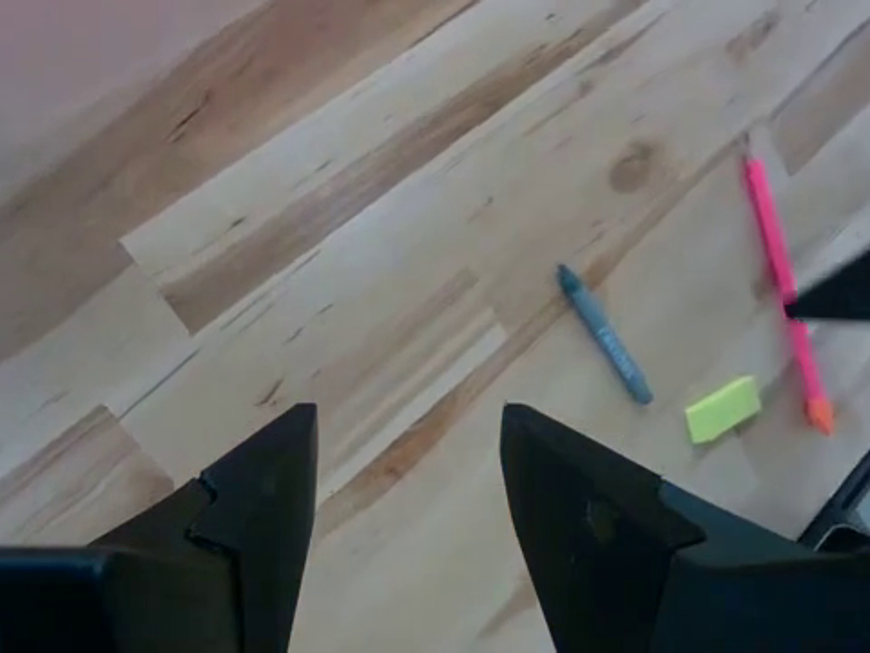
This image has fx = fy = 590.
Query: you're the gripper. is the grey crayon at [586, 305] less than 13 in from your fingertips?
(A) Yes (B) No
Result: A
Query: The green eraser at [731, 405]: how far in front of the fingers, along the direction the hand points?
(A) 7.7 in (B) 4.8 in
Result: A
Query: Tell me the sideways offset of the green eraser at [731, 405] relative to the end effector.
(A) left 7.6 in (B) right 7.6 in
Result: B
